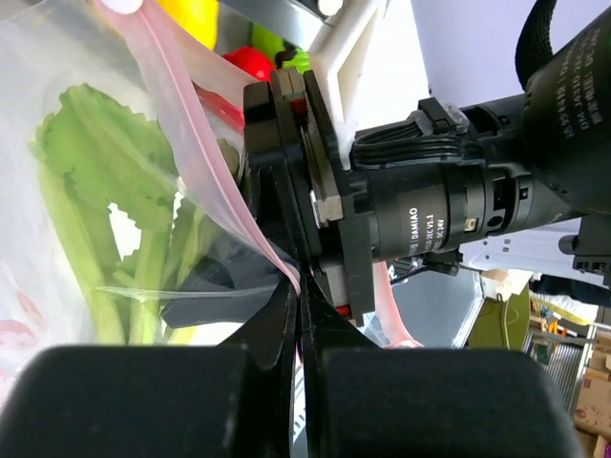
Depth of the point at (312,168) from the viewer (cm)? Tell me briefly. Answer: It's 11.9 centimetres away.
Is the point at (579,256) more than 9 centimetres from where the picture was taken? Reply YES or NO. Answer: YES
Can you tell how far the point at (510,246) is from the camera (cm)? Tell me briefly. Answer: Roughly 45.8 centimetres.
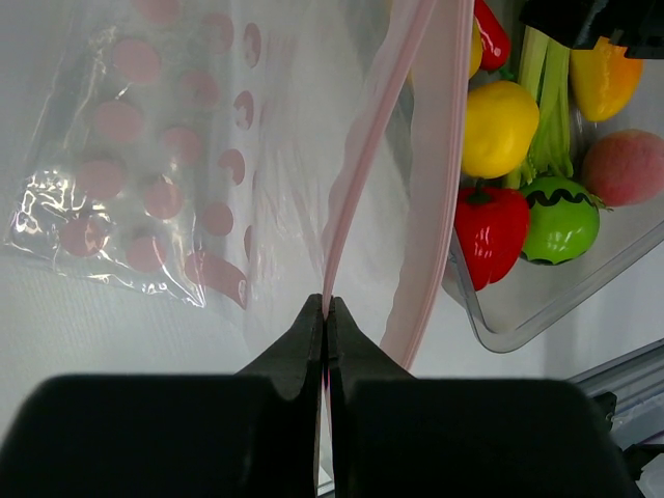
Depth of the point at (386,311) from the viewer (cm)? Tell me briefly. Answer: It's 39.3 centimetres away.
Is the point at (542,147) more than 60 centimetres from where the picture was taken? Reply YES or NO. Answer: NO
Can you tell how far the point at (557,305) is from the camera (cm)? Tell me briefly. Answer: Roughly 35.4 centimetres.
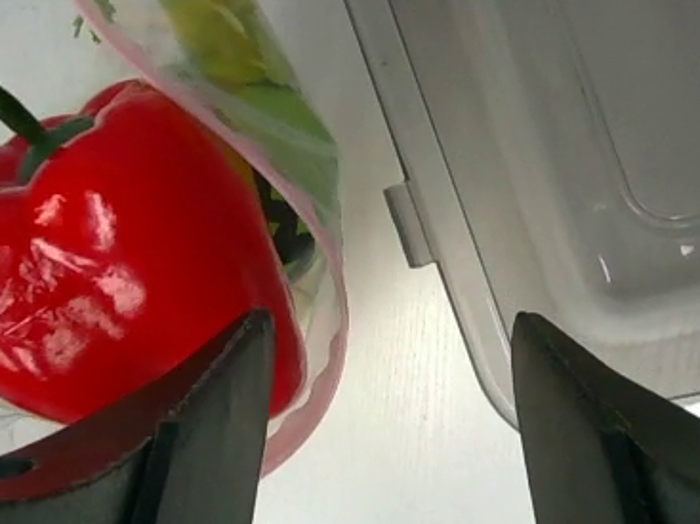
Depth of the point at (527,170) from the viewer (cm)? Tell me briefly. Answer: It's 35.7 centimetres away.
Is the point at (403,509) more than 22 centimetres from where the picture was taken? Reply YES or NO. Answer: YES
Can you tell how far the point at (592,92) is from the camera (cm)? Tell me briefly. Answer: Roughly 33.7 centimetres.
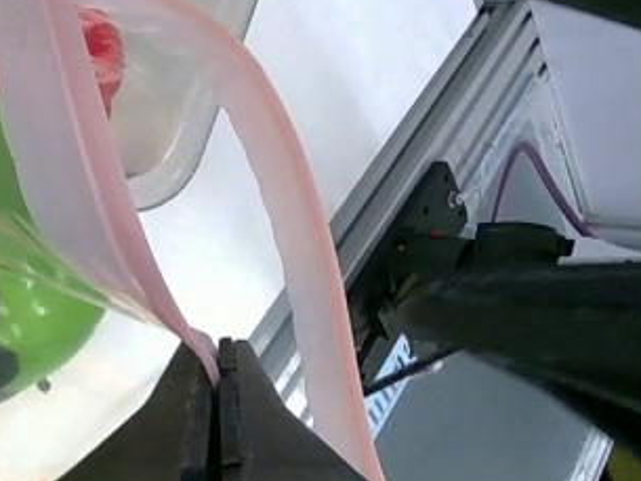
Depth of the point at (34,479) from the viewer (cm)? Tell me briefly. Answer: It's 41.7 centimetres away.
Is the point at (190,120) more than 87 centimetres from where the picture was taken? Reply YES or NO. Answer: NO
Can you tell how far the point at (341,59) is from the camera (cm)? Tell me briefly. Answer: Roughly 59.0 centimetres.
